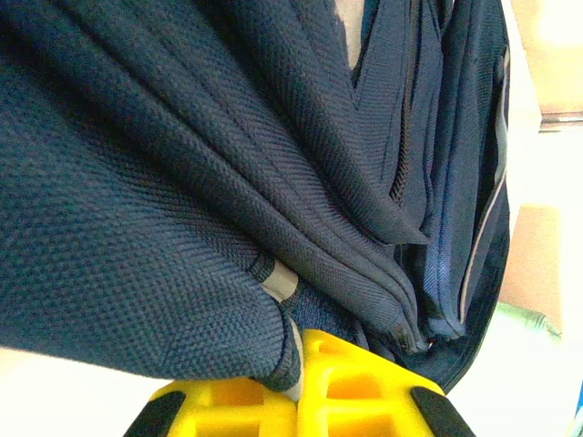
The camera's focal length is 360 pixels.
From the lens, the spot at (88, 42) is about 0.059m away.
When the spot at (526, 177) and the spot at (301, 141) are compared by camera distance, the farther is the spot at (526, 177).
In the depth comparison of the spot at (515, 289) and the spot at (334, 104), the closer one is the spot at (334, 104).
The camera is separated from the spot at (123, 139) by 0.067m.
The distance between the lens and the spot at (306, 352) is 0.078m.
